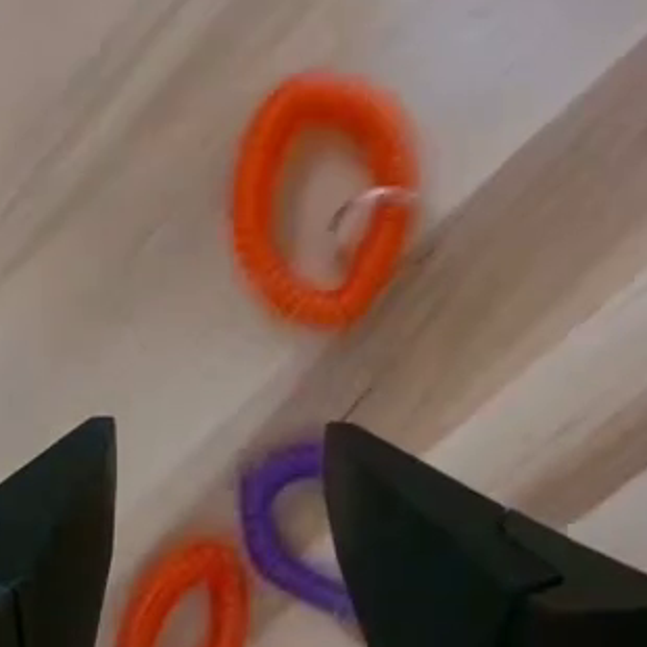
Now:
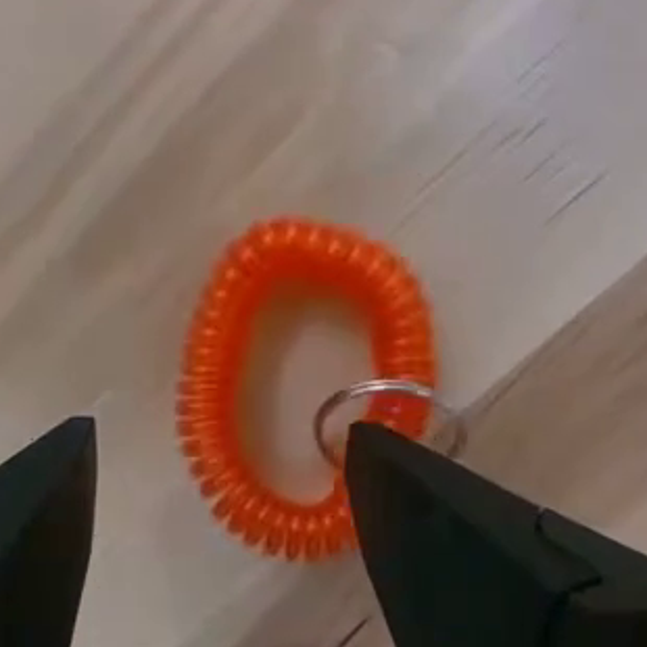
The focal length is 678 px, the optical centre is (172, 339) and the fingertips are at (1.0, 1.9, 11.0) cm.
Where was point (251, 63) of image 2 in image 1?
out of view
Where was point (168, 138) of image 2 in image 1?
[213, 27]
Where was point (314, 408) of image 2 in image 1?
[330, 216]
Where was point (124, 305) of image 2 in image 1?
[183, 151]
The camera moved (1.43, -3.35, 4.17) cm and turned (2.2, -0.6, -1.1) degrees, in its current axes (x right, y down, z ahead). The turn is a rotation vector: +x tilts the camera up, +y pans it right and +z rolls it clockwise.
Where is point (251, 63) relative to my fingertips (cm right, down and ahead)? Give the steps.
Match in image 1: out of view, so can't triangulate
Estimated depth ≈ 11.2 cm
Right of the camera = (x − centre x) × depth ÷ focal length = (251 − 172) × 11.2 ÷ 678 = 1.3 cm
Down from the camera = (y − centre y) × depth ÷ focal length = (63 − 339) × 11.2 ÷ 678 = -4.6 cm
Offset = (right, down, depth) − fingertips = (1.3, -4.6, 11.2) − (1.0, 1.9, 11.0) = (0.3, -6.5, 0.2) cm
If I closed now, would that point be between the fingertips? no
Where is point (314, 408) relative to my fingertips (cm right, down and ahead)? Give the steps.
Match in image 1: (330, 216)
Lens distortion: small
With the camera's turn undone = (330, 216) rotated by (-2.2, 0.6, 1.1) degrees = (339, 246)
Disparity in y = 246 − 408 = -162 px
Pixels from centre = 246 − 339 = -93 px
Depth = (focal length × move down − pixels from centre × move ahead) ÷ disparity = (678 × (-3.35) − (-93) × 4.17) ÷ (-162) = (-2271.3 − (-387.81)) ÷ (-162) = -1883.49 ÷ (-162) = 11.6 cm
Right of the camera = (x − centre x) × depth ÷ focal length = (314 − 172) × 11.6 ÷ 678 = 2.4 cm
Down from the camera = (y − centre y) × depth ÷ focal length = (408 − 339) × 11.6 ÷ 678 = 1.2 cm
Offset = (right, down, depth) − fingertips = (2.4, 1.2, 11.6) − (1.0, 1.9, 11.0) = (1.4, -0.7, 0.6) cm
If I closed now, would that point be between the fingertips? maybe
